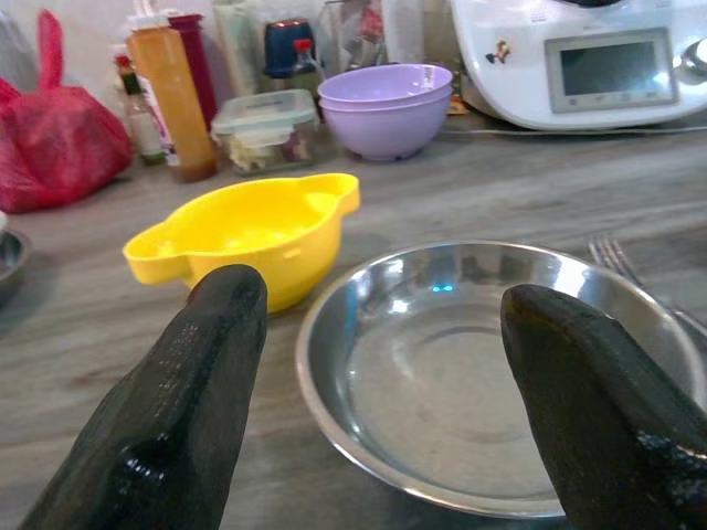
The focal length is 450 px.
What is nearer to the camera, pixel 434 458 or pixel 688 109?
pixel 434 458

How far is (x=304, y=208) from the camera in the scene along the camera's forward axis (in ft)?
0.993

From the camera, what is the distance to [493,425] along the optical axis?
0.185 metres

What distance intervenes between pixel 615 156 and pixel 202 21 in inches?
22.37

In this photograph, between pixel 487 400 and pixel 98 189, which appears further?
pixel 98 189

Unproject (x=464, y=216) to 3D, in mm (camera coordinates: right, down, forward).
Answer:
(84, -35, 354)

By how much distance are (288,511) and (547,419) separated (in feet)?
0.399

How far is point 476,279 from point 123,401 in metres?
0.209

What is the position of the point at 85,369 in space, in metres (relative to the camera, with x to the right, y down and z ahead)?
(-0.152, 0.061, 0.249)

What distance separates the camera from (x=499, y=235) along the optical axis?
0.323 m

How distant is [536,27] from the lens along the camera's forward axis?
0.472 meters

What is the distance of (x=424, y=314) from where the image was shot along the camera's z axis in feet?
0.783

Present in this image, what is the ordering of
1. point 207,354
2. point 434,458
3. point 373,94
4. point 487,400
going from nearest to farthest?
point 207,354 < point 434,458 < point 487,400 < point 373,94

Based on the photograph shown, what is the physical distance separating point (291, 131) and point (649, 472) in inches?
17.60

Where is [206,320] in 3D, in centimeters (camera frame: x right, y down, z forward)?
(-2.5, 1.0, 7.4)

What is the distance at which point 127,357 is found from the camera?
0.832 feet

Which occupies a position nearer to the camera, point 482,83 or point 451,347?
point 451,347

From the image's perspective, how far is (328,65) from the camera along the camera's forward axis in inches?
25.59

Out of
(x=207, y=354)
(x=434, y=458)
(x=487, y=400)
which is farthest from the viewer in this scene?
(x=487, y=400)

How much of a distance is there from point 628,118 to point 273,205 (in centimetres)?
37.2

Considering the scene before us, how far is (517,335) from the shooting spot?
0.315 ft

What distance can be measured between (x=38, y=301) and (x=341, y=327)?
0.239 m

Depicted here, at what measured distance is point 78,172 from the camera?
470 mm
